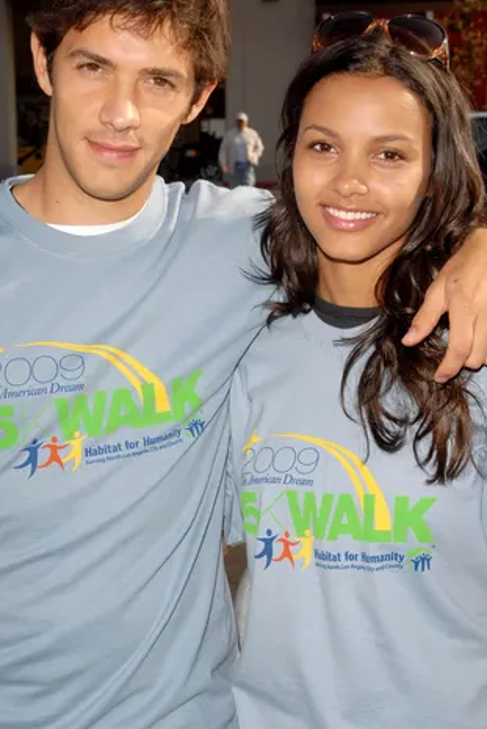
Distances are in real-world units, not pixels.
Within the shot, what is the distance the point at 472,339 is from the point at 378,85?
0.60m

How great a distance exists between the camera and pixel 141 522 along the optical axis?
212cm

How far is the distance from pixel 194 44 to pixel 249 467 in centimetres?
105

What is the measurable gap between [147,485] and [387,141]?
35.1 inches

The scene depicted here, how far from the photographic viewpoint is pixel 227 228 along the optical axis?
8.22 ft

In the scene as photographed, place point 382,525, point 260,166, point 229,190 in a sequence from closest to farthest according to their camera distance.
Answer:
point 382,525
point 229,190
point 260,166

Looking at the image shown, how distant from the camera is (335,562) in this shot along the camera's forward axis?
6.60ft

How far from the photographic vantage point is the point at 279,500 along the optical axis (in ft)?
6.79

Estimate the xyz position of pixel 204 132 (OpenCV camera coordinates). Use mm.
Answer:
(-1068, -6318, 27213)

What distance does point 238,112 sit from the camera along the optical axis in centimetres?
2650

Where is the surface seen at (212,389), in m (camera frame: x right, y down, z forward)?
(-0.07, 0.06, 2.25)

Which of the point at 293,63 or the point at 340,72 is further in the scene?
the point at 293,63

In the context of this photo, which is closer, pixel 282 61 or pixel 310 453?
pixel 310 453

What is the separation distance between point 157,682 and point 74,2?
1.56m

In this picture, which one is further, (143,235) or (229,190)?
(229,190)

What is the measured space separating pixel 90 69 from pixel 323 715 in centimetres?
152

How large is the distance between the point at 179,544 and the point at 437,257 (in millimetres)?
859

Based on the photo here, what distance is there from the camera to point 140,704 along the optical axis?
2.08 m

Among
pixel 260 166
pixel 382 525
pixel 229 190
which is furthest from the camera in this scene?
pixel 260 166

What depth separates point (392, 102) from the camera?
2.13 m

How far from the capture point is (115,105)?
224 centimetres

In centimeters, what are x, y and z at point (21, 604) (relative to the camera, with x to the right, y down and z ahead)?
(-46, 50, 206)

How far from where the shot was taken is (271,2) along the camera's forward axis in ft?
85.5
